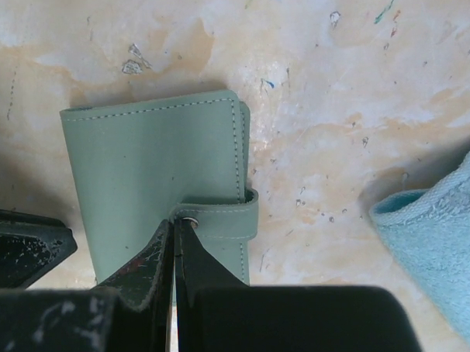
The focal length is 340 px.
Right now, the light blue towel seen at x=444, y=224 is 11.6 cm from the gripper tips.
